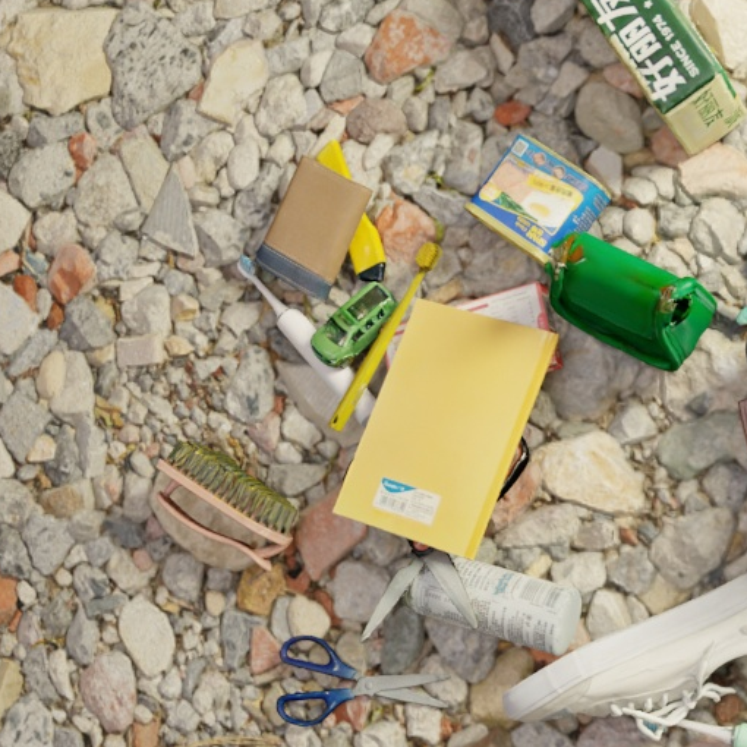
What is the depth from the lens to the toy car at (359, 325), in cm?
122.7
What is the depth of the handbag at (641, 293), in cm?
109.8
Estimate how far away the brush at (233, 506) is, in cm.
125.0
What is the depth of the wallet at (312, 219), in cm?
125.3
